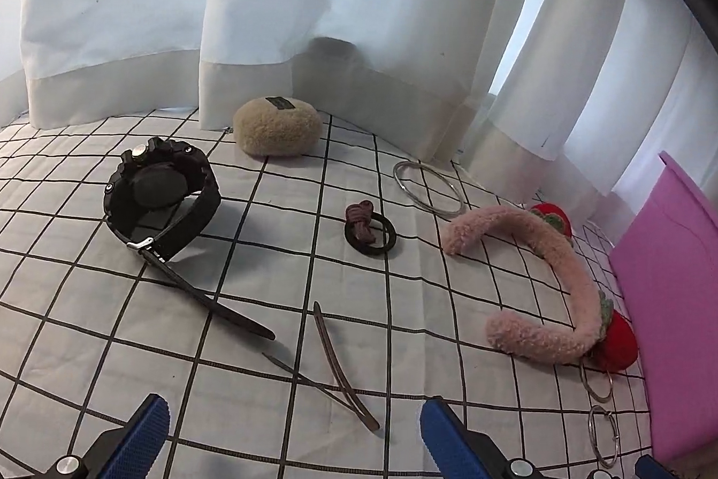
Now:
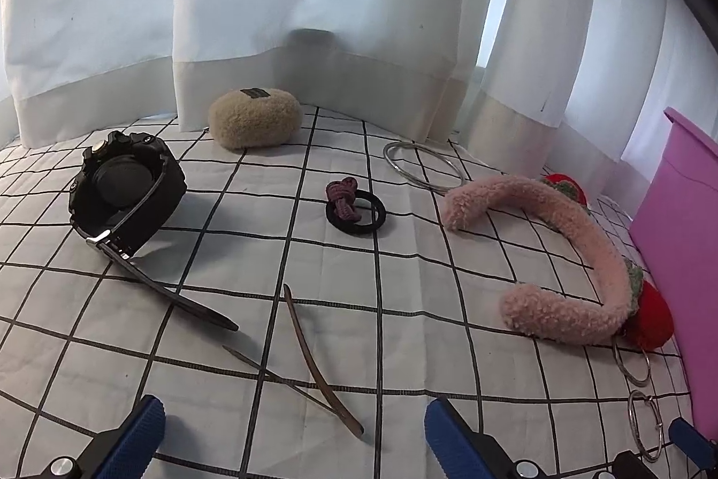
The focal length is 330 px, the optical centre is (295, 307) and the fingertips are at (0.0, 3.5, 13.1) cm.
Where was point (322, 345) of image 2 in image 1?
[343, 354]
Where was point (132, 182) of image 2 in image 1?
[168, 188]
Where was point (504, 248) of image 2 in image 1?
[493, 272]
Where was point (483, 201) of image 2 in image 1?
[480, 230]
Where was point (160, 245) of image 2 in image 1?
[195, 252]
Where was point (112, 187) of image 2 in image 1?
[148, 192]
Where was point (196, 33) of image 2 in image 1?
[226, 36]
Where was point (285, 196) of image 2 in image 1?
[307, 211]
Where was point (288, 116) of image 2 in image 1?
[311, 130]
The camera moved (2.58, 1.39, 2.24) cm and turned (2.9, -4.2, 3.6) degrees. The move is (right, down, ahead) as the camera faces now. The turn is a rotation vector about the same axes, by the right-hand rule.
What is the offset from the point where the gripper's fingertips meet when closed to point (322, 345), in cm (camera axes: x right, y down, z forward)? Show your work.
Match in image 1: (343, 354)
Lens distortion: small
With the camera's turn undone = (343, 354) rotated by (-2.9, 4.2, -3.6) degrees = (372, 368)
Disparity in x = 372 − 322 = 50 px
Pixels from centre = 372 − 295 = 77 px
Depth = (focal length × move right − pixels from centre × move ahead) / disparity = (330 × 2.58 − 77 × 2.24) / 50 = (851.4 − 172.48) / 50 = 678.92 / 50 = 13.6 cm
Right of the camera = (x − centre x) × depth / focal length = (322 − 295) × 13.6 / 330 = 1.1 cm
Down from the camera = (y − centre y) × depth / focal length = (345 − 307) × 13.6 / 330 = 1.6 cm
From the fingertips = (right, down, depth) − fingertips = (1.1, 1.6, 13.6) − (0.0, 3.5, 13.1) = (1.1, -1.9, 0.5) cm
Between the fingers? maybe
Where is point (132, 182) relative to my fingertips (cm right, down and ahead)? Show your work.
Match in image 1: (168, 188)
Lens distortion: too large to triangulate
Estimated depth ≈ 15.9 cm
Right of the camera ≈ -9.2 cm
Down from the camera ≈ -7.0 cm
From the fingertips = (right, down, depth) − fingertips = (-9.2, -7.0, 15.9) − (0.0, 3.5, 13.1) = (-9.2, -10.5, 2.8) cm
Between the fingers? no
